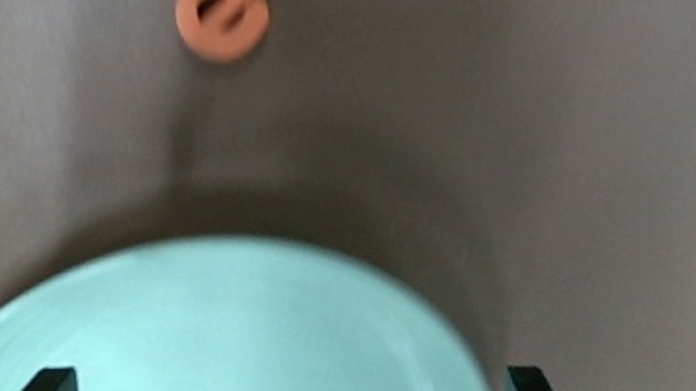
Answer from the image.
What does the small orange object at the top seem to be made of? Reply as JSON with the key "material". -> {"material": "plastic"}
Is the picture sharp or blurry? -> Somewhat blurry
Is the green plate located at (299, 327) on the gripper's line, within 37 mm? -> Yes
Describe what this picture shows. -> A pale turquoise, round plate-like object sits on a grey-brown surface, with a small orange object near the top edge and dark gripper tips at the bottom.
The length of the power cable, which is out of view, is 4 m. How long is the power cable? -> 4 m
